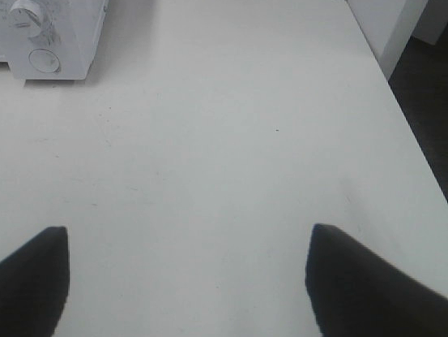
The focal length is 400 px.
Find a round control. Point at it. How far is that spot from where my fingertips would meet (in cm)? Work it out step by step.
Where the fingertips would meet: at (189, 254), depth ~ 12.0 cm
Round control: at (44, 59), depth ~ 49.6 cm
Ahead = object depth - fingertip depth = 49.6 - 12.0 = 37.6 cm
Right of the fingertips ~ -17.6 cm
Down from the fingertips ~ -14.0 cm
Total distance = sqrt(ahead**2 + right**2 + down**2) = sqrt(37.6**2 + (-17.6)**2 + (-14.0)**2) = 43.8 cm
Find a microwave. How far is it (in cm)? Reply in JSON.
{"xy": [35, 20], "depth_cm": 43.7}
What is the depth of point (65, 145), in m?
0.470
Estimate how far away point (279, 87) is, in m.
0.540
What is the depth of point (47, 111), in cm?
50.6
